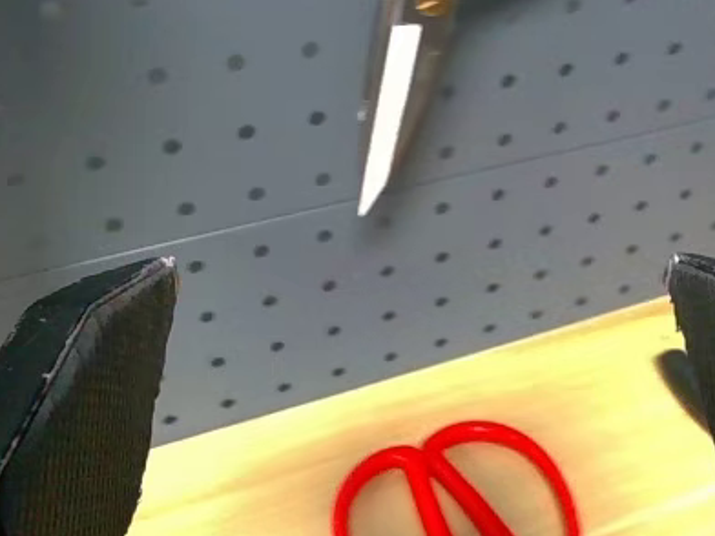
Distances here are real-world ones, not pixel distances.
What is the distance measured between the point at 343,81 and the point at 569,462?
18.0cm

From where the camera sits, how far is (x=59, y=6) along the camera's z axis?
0.639 ft

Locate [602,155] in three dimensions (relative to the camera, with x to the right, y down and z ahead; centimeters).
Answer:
(10.1, -4.6, 29.5)

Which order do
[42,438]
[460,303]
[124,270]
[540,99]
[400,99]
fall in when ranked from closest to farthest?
[42,438], [124,270], [400,99], [540,99], [460,303]

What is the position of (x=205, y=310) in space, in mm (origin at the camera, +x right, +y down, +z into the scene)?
(-59, 16, 276)

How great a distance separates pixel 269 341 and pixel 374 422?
6.1cm

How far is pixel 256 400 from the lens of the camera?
31.5 cm

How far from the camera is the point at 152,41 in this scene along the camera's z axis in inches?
8.22

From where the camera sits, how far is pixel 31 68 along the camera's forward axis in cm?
20.3

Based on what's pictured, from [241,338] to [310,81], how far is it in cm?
11.1

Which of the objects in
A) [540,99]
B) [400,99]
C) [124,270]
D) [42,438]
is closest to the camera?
[42,438]

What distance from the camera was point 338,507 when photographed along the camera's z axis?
277 millimetres

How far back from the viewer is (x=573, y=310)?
0.35m

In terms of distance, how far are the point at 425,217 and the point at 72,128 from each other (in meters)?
0.13

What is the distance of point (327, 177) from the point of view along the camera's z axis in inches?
10.14

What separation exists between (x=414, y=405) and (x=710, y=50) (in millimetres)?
192

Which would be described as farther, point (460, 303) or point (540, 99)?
point (460, 303)

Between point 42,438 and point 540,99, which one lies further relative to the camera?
point 540,99

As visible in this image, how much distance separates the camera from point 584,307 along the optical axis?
1.145ft

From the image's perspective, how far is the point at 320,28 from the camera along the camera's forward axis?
0.22m

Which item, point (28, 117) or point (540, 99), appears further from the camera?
point (540, 99)

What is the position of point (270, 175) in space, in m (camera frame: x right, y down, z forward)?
(-0.031, -0.032, 0.249)

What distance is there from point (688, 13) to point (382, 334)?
0.18 meters
